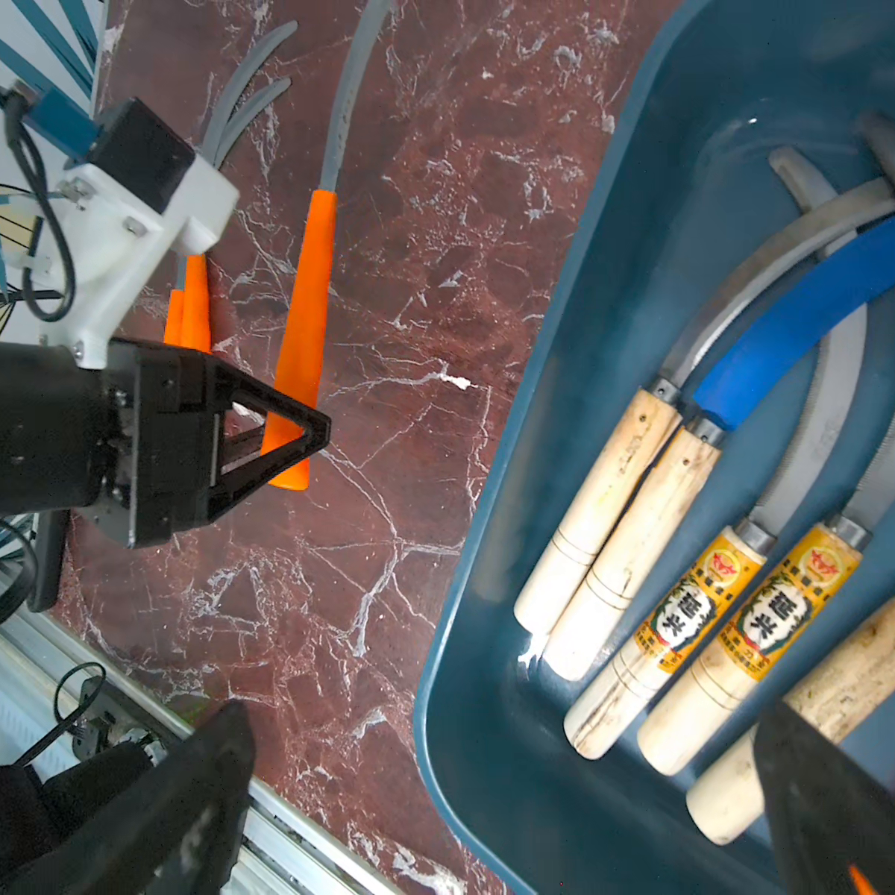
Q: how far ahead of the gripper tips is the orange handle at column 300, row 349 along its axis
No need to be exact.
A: 190 mm
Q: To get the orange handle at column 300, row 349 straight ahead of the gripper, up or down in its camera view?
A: up
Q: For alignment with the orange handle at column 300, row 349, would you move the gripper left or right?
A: left
